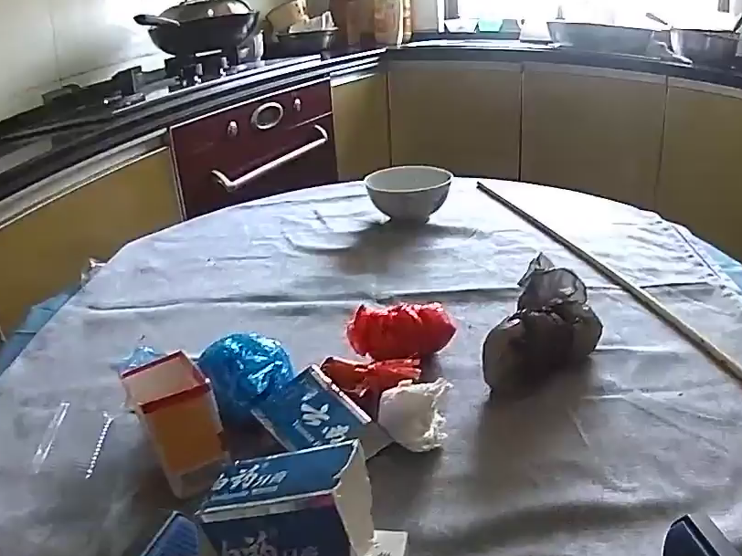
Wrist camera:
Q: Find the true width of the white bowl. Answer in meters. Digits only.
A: 0.100
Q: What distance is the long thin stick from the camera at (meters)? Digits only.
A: 0.532
